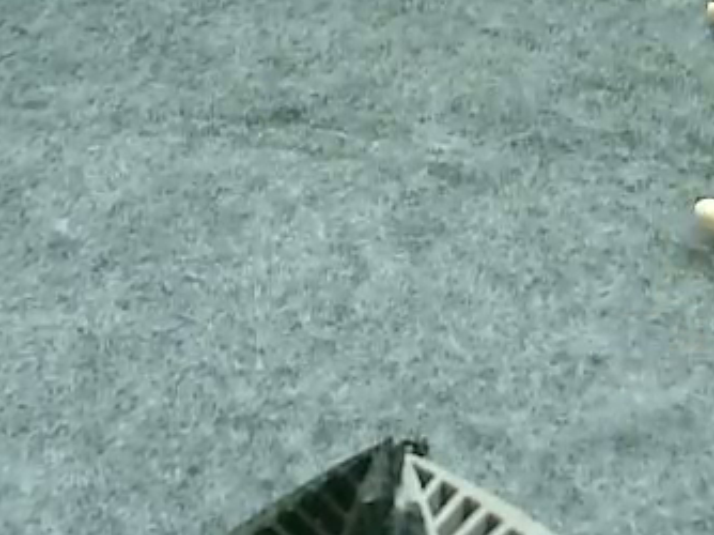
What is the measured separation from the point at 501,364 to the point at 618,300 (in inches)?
0.99

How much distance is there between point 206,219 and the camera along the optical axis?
0.713 feet

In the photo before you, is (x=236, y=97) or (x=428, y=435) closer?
(x=428, y=435)

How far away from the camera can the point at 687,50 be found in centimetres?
20.0

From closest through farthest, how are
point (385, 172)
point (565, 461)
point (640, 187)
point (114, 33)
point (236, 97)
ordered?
1. point (565, 461)
2. point (640, 187)
3. point (385, 172)
4. point (236, 97)
5. point (114, 33)

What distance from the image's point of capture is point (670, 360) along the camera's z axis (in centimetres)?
16.9

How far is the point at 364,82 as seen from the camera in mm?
222

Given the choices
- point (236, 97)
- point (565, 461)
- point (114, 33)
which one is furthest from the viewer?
point (114, 33)

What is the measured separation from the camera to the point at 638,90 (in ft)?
0.651

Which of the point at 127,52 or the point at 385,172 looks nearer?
the point at 385,172

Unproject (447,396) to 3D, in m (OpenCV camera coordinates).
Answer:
(0.017, 0.024, 0.179)

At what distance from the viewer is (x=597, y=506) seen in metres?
0.161

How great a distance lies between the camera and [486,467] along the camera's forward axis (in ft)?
0.559

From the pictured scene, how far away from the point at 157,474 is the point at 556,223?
0.093 meters

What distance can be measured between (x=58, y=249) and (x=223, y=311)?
0.154ft

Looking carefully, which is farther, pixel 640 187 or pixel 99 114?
pixel 99 114

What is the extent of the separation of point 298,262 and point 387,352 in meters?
0.030

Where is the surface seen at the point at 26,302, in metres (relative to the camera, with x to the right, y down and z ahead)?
(-0.073, 0.008, 0.221)

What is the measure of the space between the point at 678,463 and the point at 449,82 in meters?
0.098

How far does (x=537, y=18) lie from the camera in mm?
216

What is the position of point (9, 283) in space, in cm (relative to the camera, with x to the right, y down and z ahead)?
(-7.8, 0.4, 22.6)

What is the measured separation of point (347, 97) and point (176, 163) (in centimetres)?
4.2

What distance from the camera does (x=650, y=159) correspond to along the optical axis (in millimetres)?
190
